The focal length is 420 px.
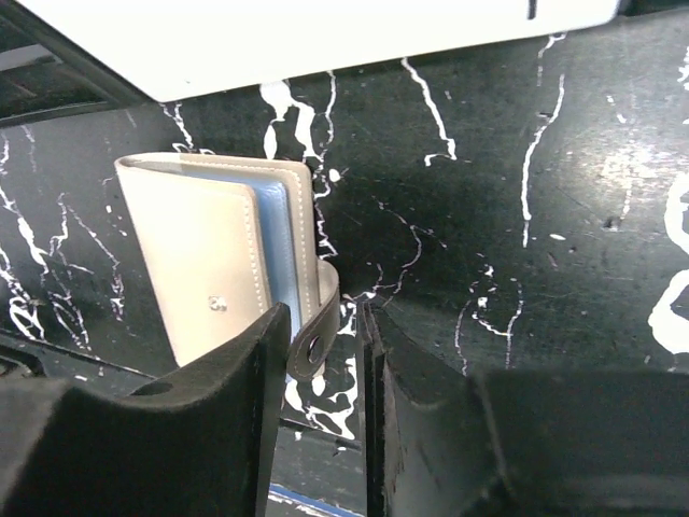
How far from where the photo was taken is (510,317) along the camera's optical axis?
6.27 inches

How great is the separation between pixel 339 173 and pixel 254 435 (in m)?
0.100

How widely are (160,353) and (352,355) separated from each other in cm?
12.3

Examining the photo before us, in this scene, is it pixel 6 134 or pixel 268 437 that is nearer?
pixel 268 437

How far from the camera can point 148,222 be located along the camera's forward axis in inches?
6.48

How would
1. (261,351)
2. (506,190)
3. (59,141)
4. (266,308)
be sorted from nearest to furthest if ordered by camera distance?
(261,351) < (506,190) < (266,308) < (59,141)

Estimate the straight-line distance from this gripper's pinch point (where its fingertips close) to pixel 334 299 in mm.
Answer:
17

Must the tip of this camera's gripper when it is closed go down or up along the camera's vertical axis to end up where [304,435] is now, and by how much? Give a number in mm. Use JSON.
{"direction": "down", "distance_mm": 83}

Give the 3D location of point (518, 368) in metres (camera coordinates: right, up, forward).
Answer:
(0.070, -0.043, 0.170)

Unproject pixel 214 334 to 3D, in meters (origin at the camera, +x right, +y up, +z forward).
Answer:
(-0.055, -0.030, 0.180)

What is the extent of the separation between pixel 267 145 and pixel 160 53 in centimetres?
5.6

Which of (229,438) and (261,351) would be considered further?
(261,351)

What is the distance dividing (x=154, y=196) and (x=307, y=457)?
0.582 ft

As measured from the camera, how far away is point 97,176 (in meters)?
0.195

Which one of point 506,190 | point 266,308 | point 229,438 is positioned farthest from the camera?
point 266,308

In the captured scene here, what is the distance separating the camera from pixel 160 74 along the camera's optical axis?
0.377 feet

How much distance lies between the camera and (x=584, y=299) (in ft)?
0.482

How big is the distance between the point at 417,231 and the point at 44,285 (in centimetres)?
23.1

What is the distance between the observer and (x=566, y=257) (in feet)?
0.465

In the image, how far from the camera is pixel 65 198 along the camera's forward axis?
21.0 cm

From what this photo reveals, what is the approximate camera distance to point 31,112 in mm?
146

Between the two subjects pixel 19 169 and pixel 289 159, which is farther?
pixel 19 169

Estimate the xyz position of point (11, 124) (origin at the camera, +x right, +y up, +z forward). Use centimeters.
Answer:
(-12.2, 5.1, 15.3)

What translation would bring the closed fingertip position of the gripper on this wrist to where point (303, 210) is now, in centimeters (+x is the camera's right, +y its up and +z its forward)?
(-0.8, 3.6, 0.8)

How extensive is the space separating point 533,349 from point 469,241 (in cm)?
5.2

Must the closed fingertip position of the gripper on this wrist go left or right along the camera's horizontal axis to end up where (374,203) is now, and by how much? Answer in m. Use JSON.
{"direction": "right", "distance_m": 0.019}

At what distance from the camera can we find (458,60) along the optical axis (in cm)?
12.5
